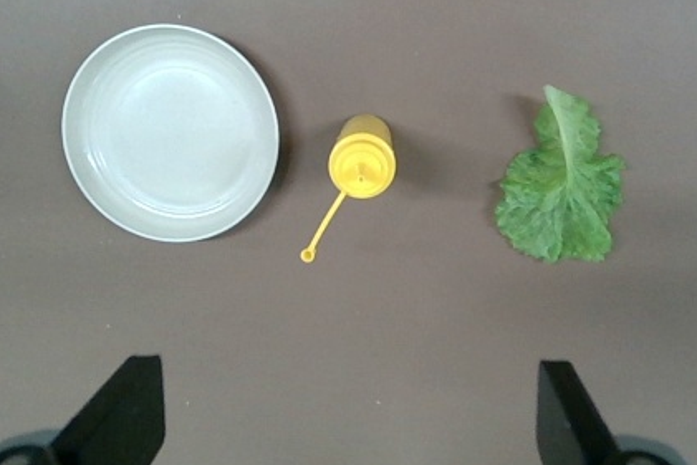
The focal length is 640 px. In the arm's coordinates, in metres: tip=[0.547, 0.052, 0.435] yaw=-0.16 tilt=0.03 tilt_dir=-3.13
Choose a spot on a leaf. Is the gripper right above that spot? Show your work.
Leaf: pixel (562, 187)
Spot straight below the gripper: (392, 177)
Gap right in the picture ≈ 0.148 m
Gap up in the picture ≈ -0.034 m
Picture right, in the arm's axes = (cos(yaw), sin(yaw)) = (cos(-0.16), sin(-0.16)) = (0.987, -0.159)
Picture up, in the arm's axes = (-sin(yaw), cos(yaw)) = (0.159, 0.987)
Move = gap right × picture right + gap up × picture up = 0.148 × (0.987, -0.159) + (-0.034) × (0.159, 0.987) = (0.141, -0.057) m
Goal = tip + move = (0.547, 0.052) + (0.141, -0.057) = (0.688, -0.005) m
Length of the move = √(0.141² + (-0.057)²) = 0.152 m
Lined up (within 0.02 m)? 0.152 ≥ 0.02, so no
